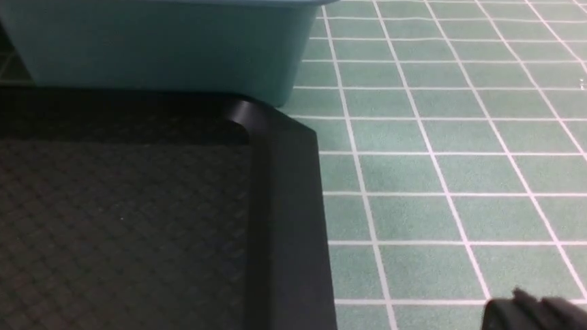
What's the depth of the black tray at x=288, y=232 in this frame? No need to be exact. Write numbers in words.
=> twenty-eight centimetres
What's the depth of point x=424, y=5 in this frame? No need to be exact. Write numbers in words.
=> fifty-eight centimetres
What's the depth of point x=46, y=296 in this frame? No need to be exact. Write numbers in words.
=> twenty-eight centimetres
What's the depth of point x=128, y=54 in this frame? No need to be exact. Write numbers in words.
=> thirty-nine centimetres
What's the depth of point x=231, y=253 in this frame? No need to be exact. Write numbers in words.
=> thirty-one centimetres
What's the depth of point x=4, y=36 in this frame? No need to be exact. Write numbers in words.
=> forty-nine centimetres
what depth is point x=575, y=104 at
No need to be exact. Write numbers in words.
=> forty-four centimetres
Let me know the depth of point x=534, y=226. No need to be exact. Write numbers in words.
=> thirty-four centimetres
